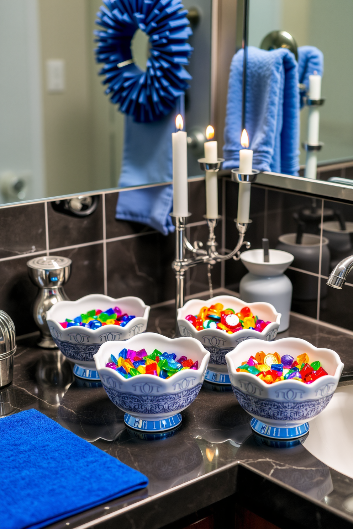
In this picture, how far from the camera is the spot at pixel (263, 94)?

1353 mm

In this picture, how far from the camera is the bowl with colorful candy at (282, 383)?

996 mm

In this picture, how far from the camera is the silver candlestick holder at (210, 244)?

1266 mm

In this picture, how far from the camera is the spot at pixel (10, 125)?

1679 mm

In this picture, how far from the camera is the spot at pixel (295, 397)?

1003 mm

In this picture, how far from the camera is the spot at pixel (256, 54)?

1359 mm

